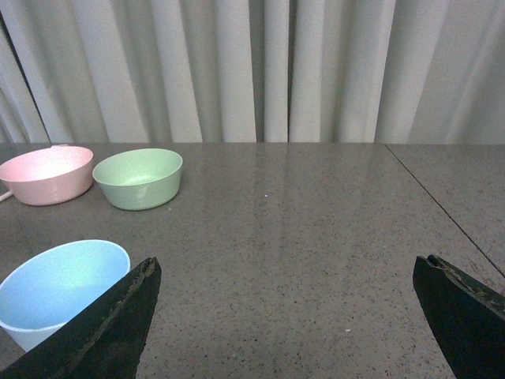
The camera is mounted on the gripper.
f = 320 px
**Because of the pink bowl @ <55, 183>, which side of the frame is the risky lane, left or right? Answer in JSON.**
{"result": "left"}

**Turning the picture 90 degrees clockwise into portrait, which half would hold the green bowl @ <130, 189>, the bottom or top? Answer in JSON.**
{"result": "top"}

